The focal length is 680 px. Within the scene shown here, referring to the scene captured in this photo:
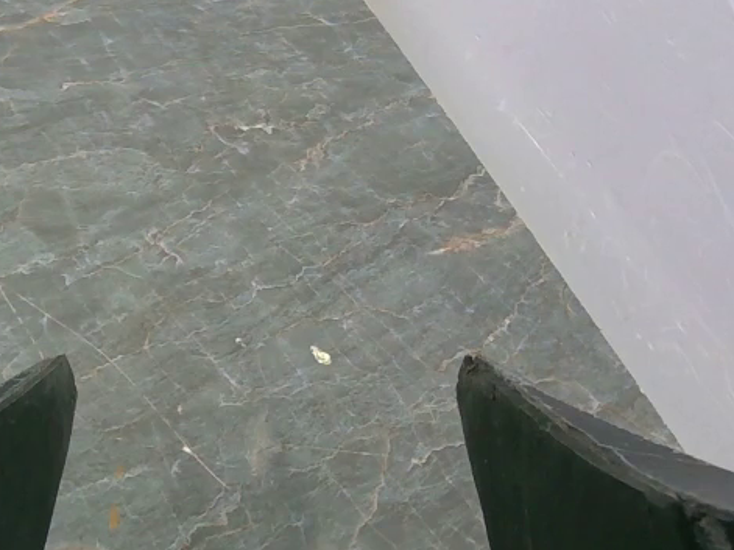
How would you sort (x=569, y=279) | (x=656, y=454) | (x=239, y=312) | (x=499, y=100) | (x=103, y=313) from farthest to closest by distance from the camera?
(x=499, y=100) > (x=569, y=279) > (x=239, y=312) > (x=103, y=313) > (x=656, y=454)

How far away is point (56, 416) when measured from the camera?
0.419 ft

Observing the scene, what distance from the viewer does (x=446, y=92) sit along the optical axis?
0.476m

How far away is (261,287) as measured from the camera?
29.4 centimetres

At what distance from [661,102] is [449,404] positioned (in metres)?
0.183

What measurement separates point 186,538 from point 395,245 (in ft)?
0.584

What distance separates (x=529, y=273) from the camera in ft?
1.179

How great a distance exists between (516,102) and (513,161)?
35mm

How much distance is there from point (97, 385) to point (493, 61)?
321mm

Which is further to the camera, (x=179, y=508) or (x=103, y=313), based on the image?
(x=103, y=313)

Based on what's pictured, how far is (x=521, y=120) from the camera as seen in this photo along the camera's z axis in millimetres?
424

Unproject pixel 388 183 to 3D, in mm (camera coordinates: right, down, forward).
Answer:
(10, -50, 372)

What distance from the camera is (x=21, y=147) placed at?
0.302 meters

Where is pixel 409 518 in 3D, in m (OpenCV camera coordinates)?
(0.015, 0.088, 0.246)

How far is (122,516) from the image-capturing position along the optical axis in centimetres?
21.1

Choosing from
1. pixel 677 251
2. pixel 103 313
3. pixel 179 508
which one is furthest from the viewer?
pixel 677 251

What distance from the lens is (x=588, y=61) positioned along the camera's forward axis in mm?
380

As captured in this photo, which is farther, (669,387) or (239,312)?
(669,387)

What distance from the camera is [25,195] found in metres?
0.284

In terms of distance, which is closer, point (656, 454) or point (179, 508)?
point (656, 454)

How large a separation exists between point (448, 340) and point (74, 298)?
16.3cm

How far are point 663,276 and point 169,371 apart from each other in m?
0.248

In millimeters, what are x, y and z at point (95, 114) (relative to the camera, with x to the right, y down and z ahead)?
(-140, -83, 333)
